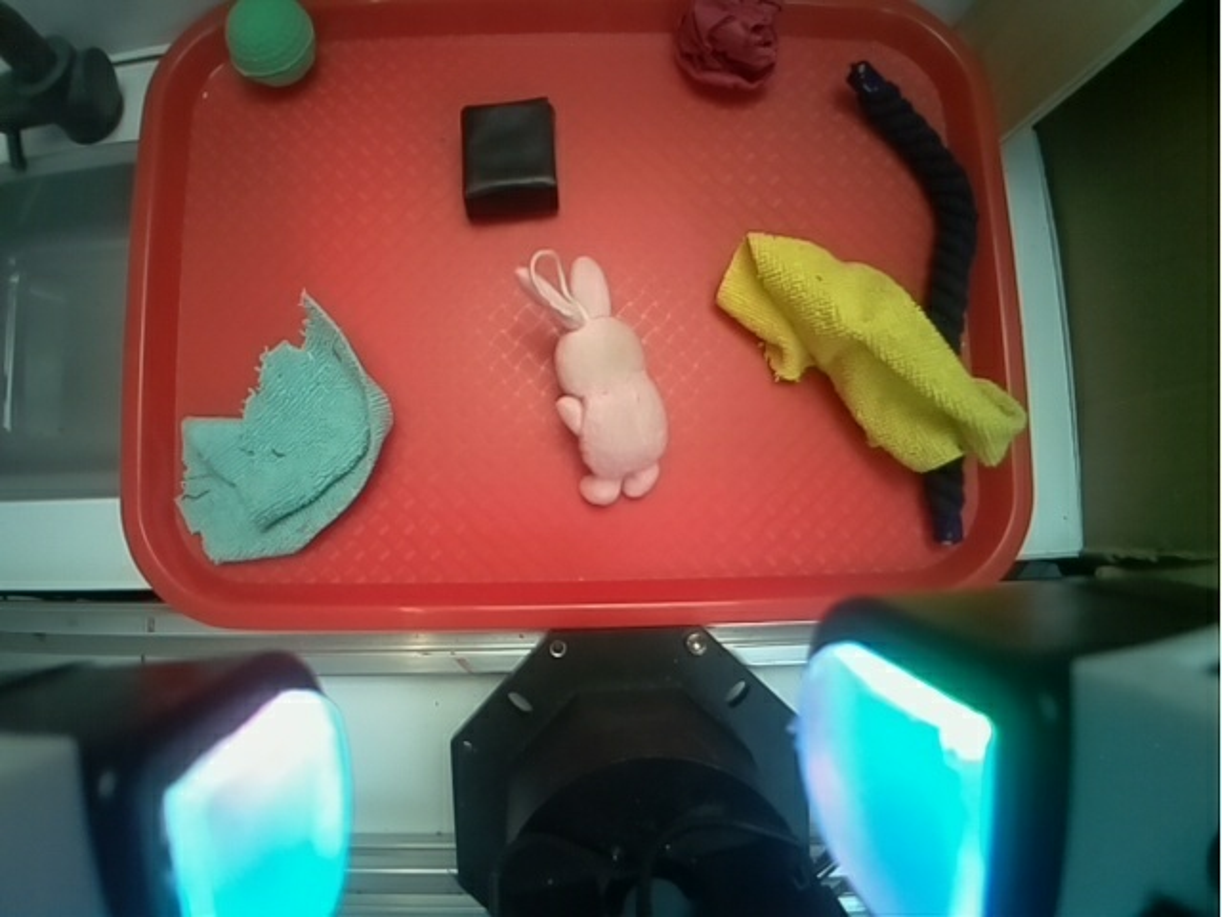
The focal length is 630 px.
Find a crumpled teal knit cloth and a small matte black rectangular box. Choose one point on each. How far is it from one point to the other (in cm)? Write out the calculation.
Crumpled teal knit cloth: pixel (277, 440), depth ≈ 27.0 cm
Small matte black rectangular box: pixel (510, 157), depth ≈ 27.0 cm
Gap across the image ≈ 15.9 cm
Depth gap = 27.0 − 27.0 = 0.0 cm
Straight-line distance = √(gap across the image² + depth gap²) = √(15.9² + 0.0²) = 15.9 cm
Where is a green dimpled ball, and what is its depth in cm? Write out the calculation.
Location: (273, 39)
Edge pixels: (228, 43), (316, 43)
Apparent size = 316 − 228 = 88 px
Actual size ≈ 4.0 cm
Depth = focal length × actual size / apparent size = 630 × 4.0 / 88 = 28.6 cm
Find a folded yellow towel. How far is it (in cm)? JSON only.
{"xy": [869, 352], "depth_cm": 24.6}
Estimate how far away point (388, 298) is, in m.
0.287
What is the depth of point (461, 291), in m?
0.288
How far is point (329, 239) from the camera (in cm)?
28.9
